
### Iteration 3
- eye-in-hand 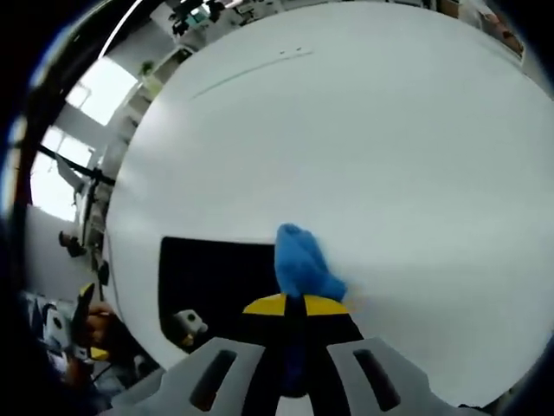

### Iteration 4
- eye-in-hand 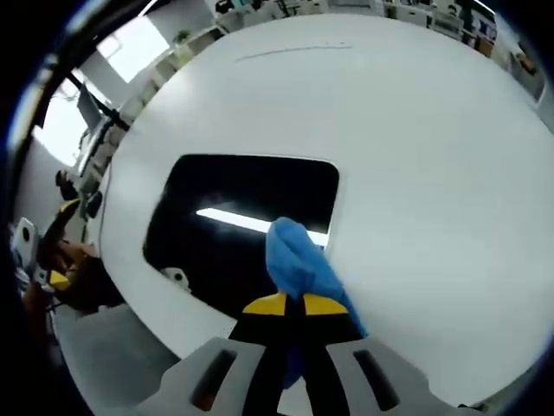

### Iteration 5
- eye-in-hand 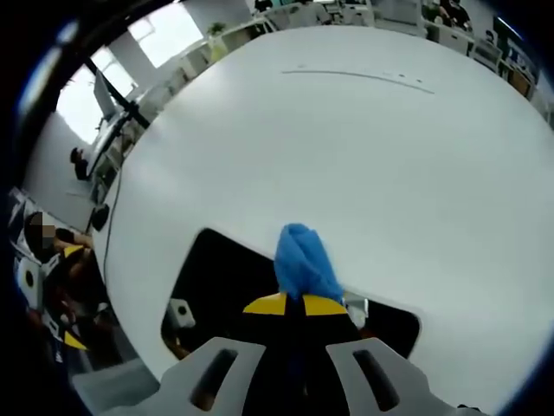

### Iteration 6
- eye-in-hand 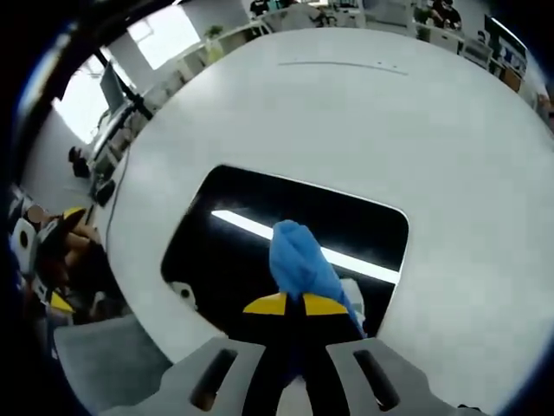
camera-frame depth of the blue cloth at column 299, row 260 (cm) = 11
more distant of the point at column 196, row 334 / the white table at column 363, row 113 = white table at column 363, row 113
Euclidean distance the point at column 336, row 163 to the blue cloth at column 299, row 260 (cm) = 11
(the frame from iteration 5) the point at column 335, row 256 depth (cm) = 14
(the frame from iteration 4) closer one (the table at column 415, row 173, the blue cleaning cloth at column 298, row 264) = blue cleaning cloth
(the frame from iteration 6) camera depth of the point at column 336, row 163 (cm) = 18
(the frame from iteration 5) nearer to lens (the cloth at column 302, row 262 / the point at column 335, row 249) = cloth at column 302, row 262
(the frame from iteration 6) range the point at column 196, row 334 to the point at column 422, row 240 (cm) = 23
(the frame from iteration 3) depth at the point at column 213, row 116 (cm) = 27
